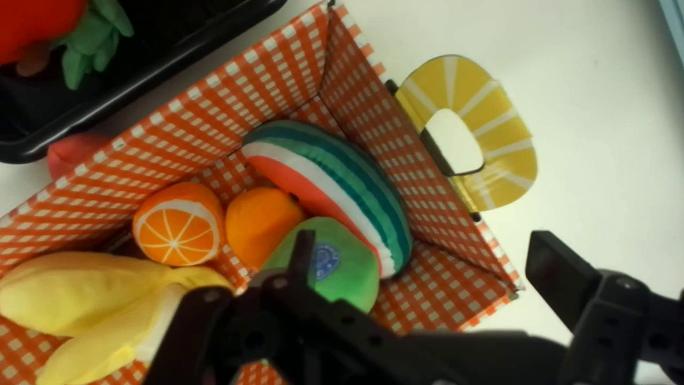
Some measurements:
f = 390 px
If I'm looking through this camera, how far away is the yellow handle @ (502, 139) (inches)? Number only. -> 7.2
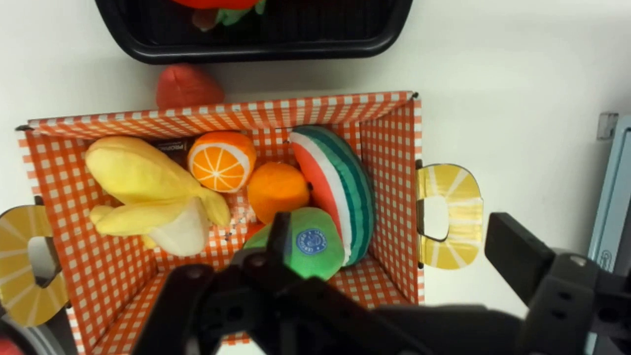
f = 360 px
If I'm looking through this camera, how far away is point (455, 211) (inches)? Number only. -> 9.9
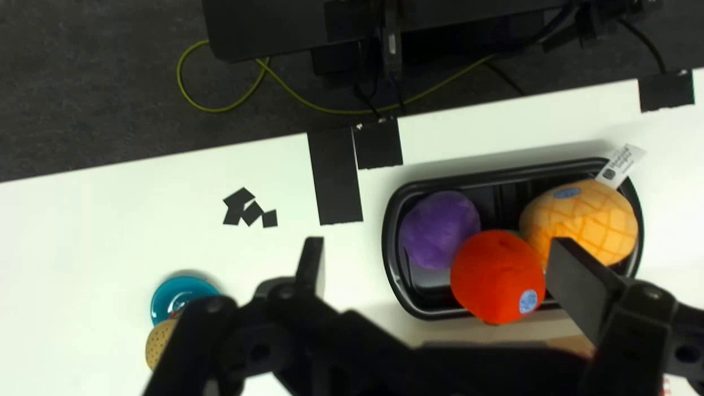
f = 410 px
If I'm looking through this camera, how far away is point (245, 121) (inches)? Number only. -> 50.9
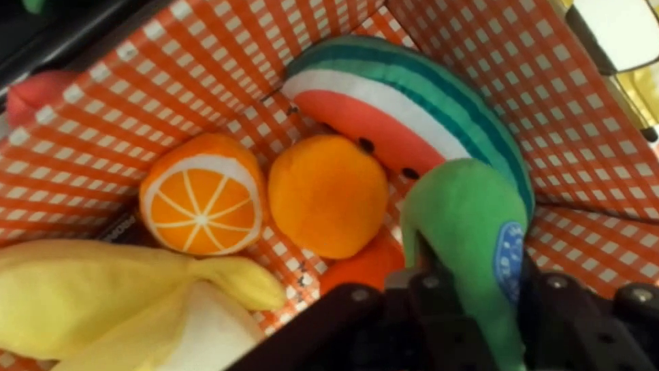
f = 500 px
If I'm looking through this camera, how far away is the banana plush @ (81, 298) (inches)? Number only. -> 7.5
